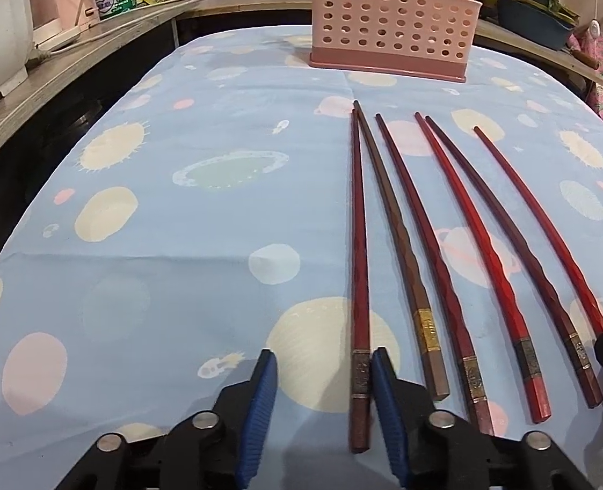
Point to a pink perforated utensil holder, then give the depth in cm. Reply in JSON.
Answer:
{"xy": [385, 24], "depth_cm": 28.0}

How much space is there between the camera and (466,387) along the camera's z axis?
110 millimetres

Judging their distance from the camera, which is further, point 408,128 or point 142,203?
point 408,128

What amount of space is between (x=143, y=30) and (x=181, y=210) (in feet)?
1.264

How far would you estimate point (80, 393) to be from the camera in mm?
111

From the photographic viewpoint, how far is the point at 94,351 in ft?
0.410

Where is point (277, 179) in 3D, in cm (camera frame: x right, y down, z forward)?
(-1.4, -3.9, 19.5)

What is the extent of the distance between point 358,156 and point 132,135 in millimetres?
187

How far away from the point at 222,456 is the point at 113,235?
0.151 m

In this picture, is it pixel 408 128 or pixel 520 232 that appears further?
pixel 408 128

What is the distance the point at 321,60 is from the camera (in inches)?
12.72

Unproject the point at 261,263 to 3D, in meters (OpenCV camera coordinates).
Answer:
(-0.019, 0.008, 0.155)

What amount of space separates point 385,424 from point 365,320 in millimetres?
53

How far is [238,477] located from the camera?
59 mm

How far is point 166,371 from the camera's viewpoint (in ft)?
0.396

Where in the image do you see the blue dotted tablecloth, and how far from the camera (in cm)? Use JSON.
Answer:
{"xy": [159, 255], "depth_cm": 16.0}

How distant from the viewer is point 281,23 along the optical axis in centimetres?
55.7

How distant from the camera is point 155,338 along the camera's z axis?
13.0 cm

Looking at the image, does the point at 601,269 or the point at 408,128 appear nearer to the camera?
the point at 601,269
